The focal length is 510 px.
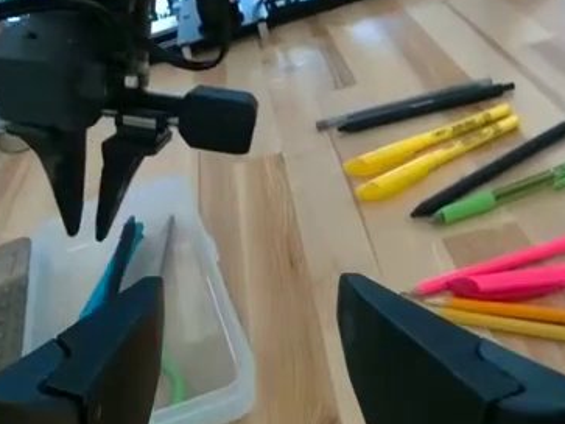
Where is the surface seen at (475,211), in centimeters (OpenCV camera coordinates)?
(12.3, 0.0, 34.9)

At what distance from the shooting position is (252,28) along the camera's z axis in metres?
0.675

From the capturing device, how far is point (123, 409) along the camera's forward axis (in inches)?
2.83

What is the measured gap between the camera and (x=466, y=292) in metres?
0.303

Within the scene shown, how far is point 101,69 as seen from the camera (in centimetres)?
20.6

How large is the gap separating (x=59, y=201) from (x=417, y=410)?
263mm

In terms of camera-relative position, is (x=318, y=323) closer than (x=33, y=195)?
Yes

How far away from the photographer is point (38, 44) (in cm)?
20.3

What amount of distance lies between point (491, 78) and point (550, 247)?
197 millimetres

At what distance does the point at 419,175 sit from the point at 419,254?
7.6 cm

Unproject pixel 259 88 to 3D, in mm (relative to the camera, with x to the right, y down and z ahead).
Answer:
(-28, -137, 563)

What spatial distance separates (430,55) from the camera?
20.85 inches

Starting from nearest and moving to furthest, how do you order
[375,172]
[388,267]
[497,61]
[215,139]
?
[215,139] → [388,267] → [375,172] → [497,61]

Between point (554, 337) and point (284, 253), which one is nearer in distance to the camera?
point (554, 337)

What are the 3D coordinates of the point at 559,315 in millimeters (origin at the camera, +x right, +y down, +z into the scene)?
(140, 53, 282)

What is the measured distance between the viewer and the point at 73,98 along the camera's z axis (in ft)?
0.677

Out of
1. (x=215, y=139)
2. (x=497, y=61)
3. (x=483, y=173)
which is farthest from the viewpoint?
(x=497, y=61)

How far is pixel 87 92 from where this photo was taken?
206 mm

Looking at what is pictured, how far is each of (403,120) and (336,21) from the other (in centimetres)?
25.5

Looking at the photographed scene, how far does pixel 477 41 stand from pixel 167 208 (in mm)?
349

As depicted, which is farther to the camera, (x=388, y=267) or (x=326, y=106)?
(x=326, y=106)

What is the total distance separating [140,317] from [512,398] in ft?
0.176

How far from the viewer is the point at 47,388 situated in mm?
57
